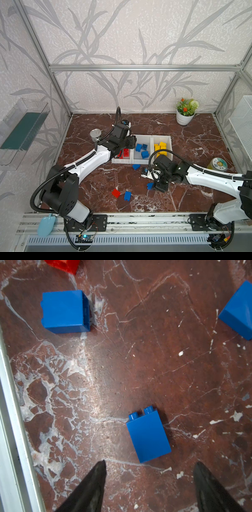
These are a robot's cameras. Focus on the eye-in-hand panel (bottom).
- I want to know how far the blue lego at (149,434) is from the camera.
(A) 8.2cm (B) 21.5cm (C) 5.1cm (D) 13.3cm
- D
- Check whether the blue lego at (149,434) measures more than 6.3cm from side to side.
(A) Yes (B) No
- B
